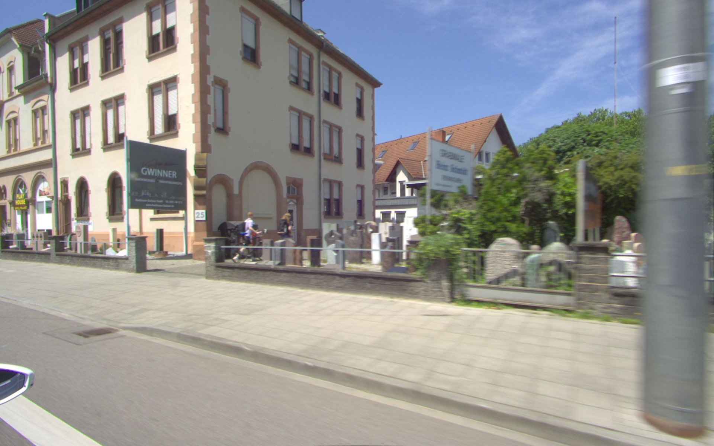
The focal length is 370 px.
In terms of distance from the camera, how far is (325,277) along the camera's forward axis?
24.6 feet

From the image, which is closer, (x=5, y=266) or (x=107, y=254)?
(x=107, y=254)

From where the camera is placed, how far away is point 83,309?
22.5ft

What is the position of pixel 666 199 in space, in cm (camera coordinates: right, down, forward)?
(212, -20, 250)

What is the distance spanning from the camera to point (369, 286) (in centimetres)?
691

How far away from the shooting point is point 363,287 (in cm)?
702

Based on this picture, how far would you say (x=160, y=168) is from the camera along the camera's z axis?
13.1 m

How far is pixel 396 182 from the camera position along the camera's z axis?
39.1m

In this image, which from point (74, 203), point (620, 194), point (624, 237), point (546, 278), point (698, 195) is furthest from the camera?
point (74, 203)

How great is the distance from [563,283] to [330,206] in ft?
57.8

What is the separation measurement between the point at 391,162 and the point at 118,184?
29595 millimetres

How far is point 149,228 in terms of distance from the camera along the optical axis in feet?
53.2

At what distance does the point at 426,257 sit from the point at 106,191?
18.0m

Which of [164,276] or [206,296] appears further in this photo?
[164,276]

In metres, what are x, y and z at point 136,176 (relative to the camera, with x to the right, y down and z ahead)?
(-7.50, -1.74, 12.36)

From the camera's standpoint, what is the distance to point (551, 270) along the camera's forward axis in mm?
5510

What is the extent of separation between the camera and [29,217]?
23.6m

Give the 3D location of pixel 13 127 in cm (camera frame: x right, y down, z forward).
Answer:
(-2243, -640, 2381)

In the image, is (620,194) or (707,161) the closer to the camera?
(707,161)

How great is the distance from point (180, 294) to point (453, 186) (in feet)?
20.6

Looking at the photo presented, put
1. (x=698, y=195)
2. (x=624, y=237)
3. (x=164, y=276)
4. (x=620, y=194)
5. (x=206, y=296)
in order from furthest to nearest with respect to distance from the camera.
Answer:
(x=620, y=194) > (x=624, y=237) > (x=164, y=276) > (x=206, y=296) > (x=698, y=195)

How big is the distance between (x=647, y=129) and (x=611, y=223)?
12867 millimetres

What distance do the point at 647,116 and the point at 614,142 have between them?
13.2 m
